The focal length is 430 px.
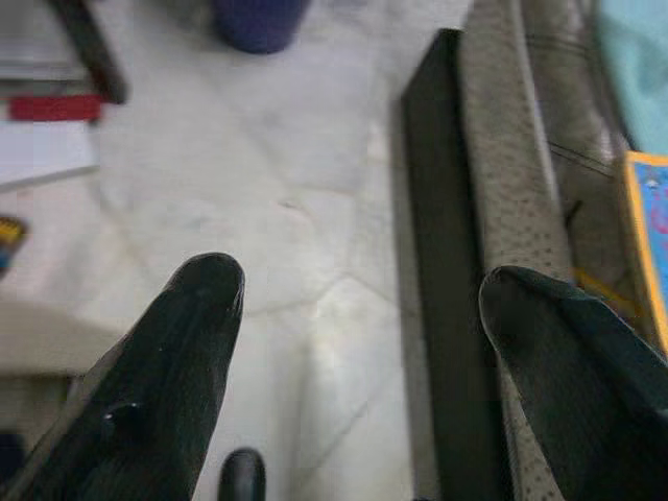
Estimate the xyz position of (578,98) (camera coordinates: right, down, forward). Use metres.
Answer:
(0.258, -0.160, 0.451)

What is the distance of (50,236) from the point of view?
0.683 metres

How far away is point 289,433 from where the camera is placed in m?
0.677

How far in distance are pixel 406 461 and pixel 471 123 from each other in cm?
55.7

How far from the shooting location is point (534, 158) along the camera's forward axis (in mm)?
489

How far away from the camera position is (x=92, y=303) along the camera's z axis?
667 mm

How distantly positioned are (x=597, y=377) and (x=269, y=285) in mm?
698

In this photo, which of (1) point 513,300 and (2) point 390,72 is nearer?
(1) point 513,300

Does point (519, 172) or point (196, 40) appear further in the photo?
point (196, 40)

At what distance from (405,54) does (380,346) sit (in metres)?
0.633

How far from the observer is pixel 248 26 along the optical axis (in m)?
0.802

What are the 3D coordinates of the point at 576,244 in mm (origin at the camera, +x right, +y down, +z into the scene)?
(248, -4, 438)

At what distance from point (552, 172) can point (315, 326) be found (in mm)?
442

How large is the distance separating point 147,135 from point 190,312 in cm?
82.2

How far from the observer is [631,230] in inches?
14.75

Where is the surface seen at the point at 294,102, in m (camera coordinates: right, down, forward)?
(-0.083, -0.295, 0.858)

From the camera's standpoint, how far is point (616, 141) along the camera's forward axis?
0.415m

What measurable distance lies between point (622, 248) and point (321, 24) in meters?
0.776

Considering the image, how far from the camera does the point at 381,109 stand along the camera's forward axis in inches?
35.03

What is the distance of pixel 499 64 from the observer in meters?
0.570

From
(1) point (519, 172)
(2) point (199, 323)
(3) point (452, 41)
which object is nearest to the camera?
(2) point (199, 323)

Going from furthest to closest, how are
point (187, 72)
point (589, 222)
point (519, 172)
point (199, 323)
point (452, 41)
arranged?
point (187, 72) > point (452, 41) > point (519, 172) > point (589, 222) > point (199, 323)

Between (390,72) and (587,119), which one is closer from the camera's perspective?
(587,119)
